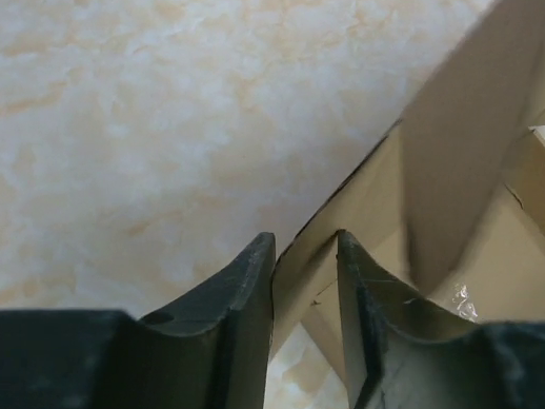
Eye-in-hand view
- what is distance of pixel x=385, y=299 to the camera
Answer in a sentence.
- Pixel x=385, y=299 lies at roughly 3.3 inches from the camera.
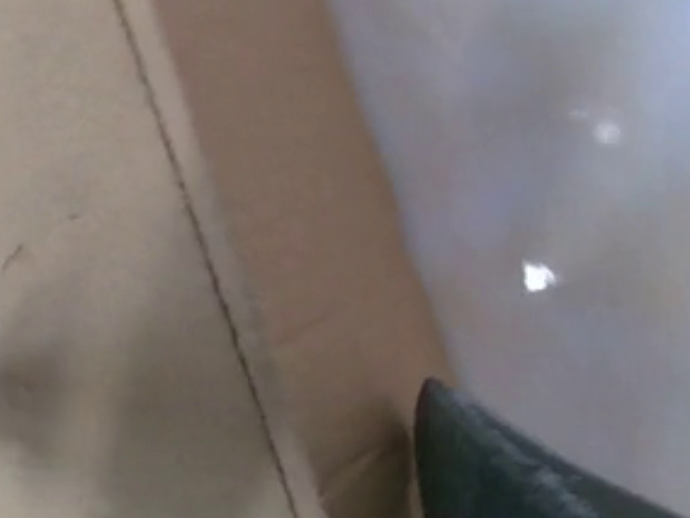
- what is distance of pixel x=671, y=426 to the camera
Answer in a sentence.
- Pixel x=671, y=426 lies at roughly 6.7 inches from the camera.
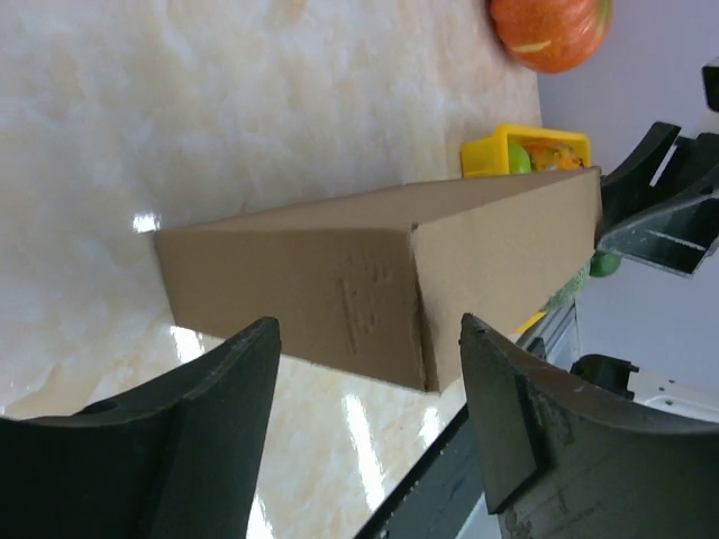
- what is distance of pixel x=545, y=257 to the camera
Answer in a sentence.
- Pixel x=545, y=257 lies at roughly 9.4 inches from the camera.
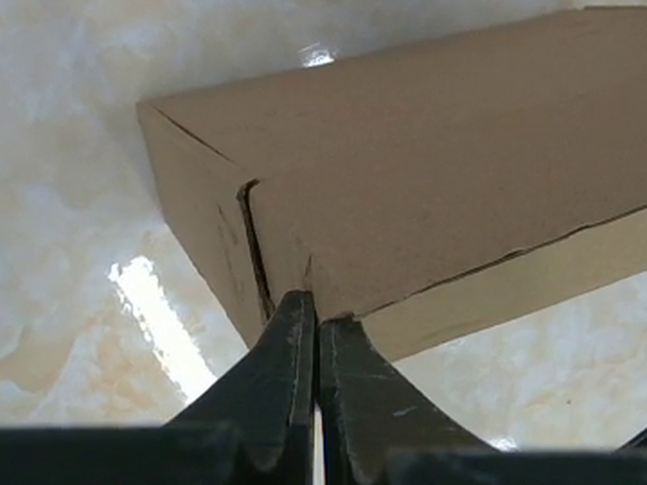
- what is distance of pixel x=577, y=263 to the camera
Answer in a sentence.
- Pixel x=577, y=263 lies at roughly 5.8 inches from the camera.
